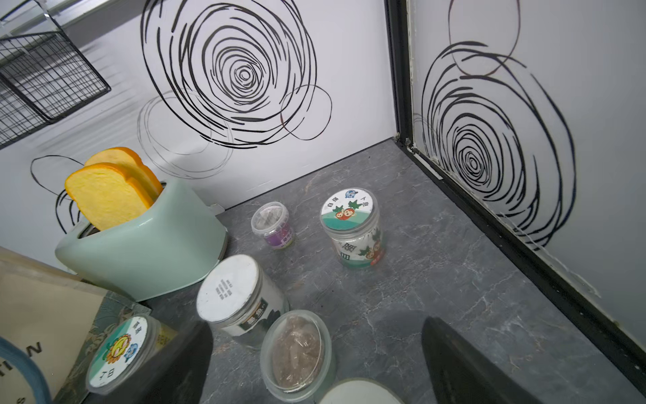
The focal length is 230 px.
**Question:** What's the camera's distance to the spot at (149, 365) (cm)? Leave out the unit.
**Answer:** 6.8

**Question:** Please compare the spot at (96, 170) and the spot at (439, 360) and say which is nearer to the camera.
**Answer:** spot at (439, 360)

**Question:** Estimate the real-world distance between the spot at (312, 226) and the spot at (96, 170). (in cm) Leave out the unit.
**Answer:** 34.4

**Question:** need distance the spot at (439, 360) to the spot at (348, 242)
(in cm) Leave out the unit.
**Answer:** 22.1

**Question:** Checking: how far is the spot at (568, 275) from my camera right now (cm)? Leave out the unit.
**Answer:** 28.1

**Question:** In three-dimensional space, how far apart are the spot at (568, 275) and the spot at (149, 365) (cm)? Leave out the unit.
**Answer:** 42.3

